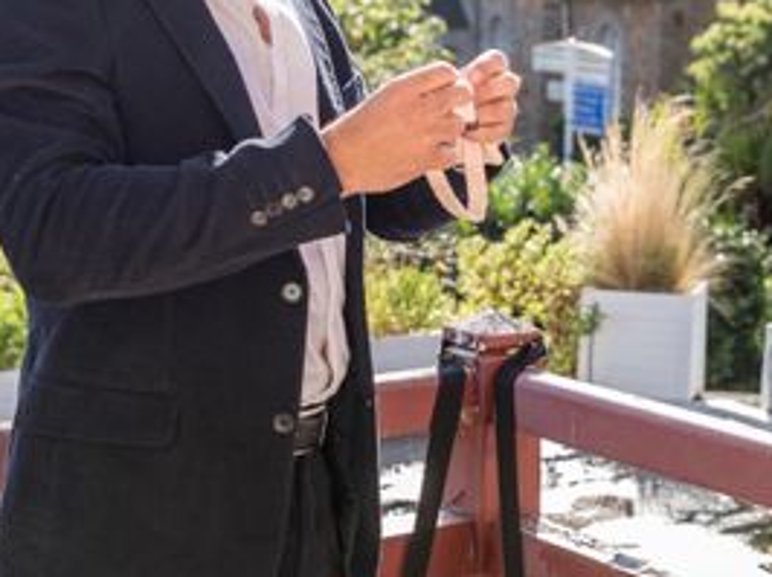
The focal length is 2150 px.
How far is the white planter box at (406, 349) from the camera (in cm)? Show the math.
Opposite edges: (372, 354), (440, 347)
Actual span ≈ 35.0 cm
Span in the image = √((440 - 372)² + (354 - 347)²) = 68 px
Distance = focal length · actual span / span in the image = 2150 · 35.0 / 68 = 1106.6 cm
